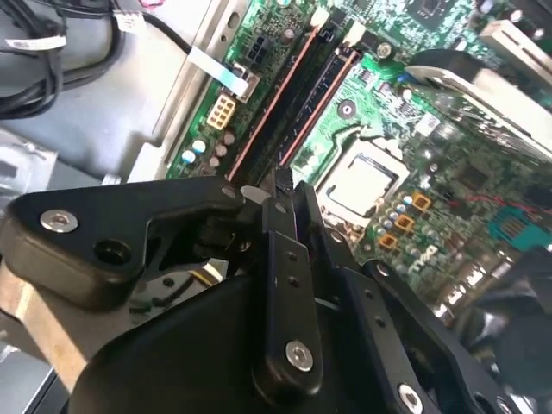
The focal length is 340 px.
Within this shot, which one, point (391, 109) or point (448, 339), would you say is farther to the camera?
point (391, 109)

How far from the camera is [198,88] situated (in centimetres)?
21.7

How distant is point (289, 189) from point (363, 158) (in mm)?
102

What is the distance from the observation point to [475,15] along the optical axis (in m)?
0.19

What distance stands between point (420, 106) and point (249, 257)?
0.559 ft

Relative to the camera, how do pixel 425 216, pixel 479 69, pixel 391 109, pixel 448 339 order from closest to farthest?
pixel 448 339 → pixel 479 69 → pixel 391 109 → pixel 425 216

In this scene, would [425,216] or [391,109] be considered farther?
[425,216]

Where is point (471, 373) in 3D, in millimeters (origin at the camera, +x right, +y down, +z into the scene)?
(48, 41, 82)

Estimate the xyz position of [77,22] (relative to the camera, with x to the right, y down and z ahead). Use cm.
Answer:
(-11.9, -11.1, 20.4)

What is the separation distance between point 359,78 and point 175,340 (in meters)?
0.19

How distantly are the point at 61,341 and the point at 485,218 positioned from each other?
27.6 centimetres

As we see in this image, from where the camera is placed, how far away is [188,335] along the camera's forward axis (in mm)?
65

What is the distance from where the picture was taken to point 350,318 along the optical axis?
0.270ft

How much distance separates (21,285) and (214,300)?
0.04 metres

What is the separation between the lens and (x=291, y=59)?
0.19 meters

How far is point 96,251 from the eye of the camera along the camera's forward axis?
6.7 cm

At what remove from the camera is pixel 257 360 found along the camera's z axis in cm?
6.3

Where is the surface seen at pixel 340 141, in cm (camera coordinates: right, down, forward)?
(4.3, -4.2, 22.3)

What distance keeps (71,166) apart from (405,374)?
0.789ft

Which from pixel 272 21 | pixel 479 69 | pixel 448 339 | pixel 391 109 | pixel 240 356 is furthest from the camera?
pixel 391 109

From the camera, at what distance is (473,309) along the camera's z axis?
8.80 inches

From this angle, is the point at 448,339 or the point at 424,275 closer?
the point at 448,339

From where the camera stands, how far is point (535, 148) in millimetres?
158
